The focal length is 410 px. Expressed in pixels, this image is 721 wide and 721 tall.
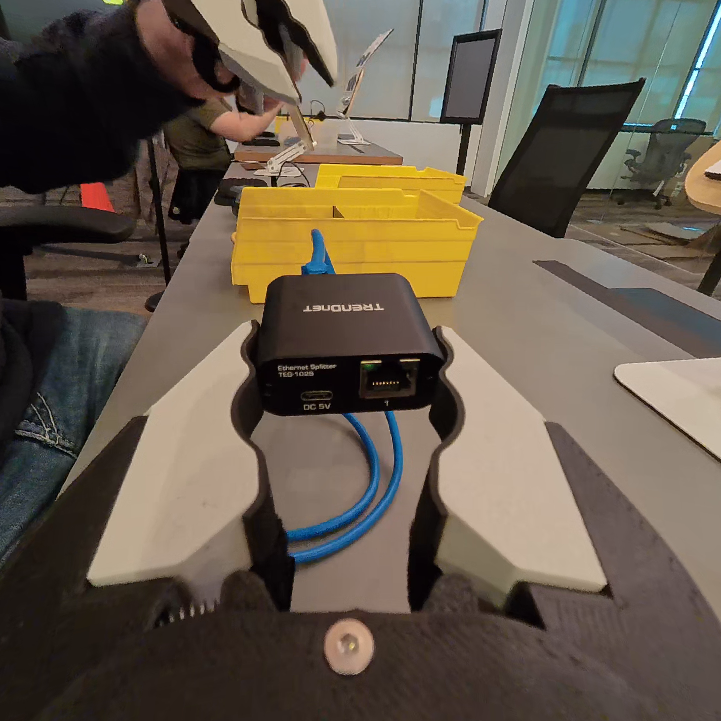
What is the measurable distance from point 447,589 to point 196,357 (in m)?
0.367

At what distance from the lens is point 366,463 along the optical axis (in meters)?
0.281

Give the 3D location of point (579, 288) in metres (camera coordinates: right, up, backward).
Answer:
(0.320, 0.103, -0.610)

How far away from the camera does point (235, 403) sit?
9.3 cm

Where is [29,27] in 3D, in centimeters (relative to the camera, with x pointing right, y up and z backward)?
(-222.7, 223.1, -270.7)

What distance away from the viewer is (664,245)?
350.4cm

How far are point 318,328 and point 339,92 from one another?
5412 millimetres

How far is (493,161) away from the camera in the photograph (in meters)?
5.049

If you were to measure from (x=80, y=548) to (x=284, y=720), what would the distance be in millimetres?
42

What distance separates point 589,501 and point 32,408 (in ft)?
1.209

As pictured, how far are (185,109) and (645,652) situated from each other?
1.496 ft

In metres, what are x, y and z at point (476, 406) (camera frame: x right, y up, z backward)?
(0.027, -0.011, -0.096)

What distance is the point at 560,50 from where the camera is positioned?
15.333ft

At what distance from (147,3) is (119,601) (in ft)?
1.371

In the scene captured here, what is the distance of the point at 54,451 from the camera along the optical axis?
293 millimetres

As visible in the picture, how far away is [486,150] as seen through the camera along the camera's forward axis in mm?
5093

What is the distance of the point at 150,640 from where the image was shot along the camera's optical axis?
0.048 m

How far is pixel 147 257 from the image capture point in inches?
103.18
